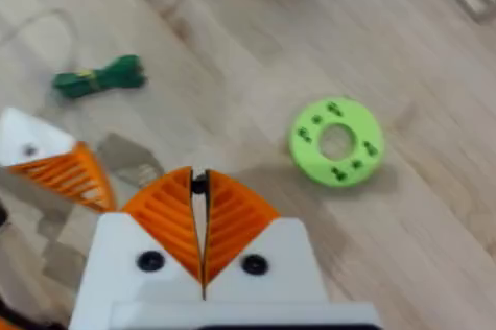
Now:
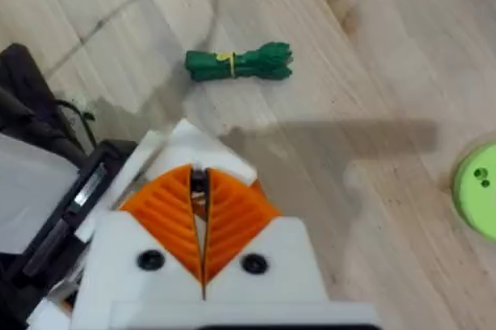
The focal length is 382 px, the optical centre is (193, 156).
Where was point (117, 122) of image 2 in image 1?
hidden
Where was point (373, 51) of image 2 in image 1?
[206, 51]
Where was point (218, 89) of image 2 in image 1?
[90, 102]
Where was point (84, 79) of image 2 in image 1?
out of view
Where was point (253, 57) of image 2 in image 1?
[109, 71]
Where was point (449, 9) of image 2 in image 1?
[255, 10]
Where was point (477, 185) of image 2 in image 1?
[302, 142]
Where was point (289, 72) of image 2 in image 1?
[144, 79]
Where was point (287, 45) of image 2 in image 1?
[134, 56]
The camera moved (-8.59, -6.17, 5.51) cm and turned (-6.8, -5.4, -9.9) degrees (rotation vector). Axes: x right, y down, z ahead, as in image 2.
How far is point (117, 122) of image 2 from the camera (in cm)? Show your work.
Same point in image 1: hidden, so can't triangulate
Estimated depth ≈ 40.8 cm
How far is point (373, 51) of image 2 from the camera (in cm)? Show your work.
Same point in image 1: (206, 51)
Lens distortion: small
Corrected for the turn = (206, 51) rotated by (6.8, 5.4, 9.9) degrees = (266, 6)
Disparity in x = 266 - 373 = -107 px
Pixels from centre = 266 - 193 = 73 px
Depth = (focal length * move right - pixels from centre * move ahead) / disparity = (382 * (-8.59) - 73 * 5.51) / (-107) = (-3281.38 - 402.23) / (-107) = -3683.61 / (-107) = 34.4 cm
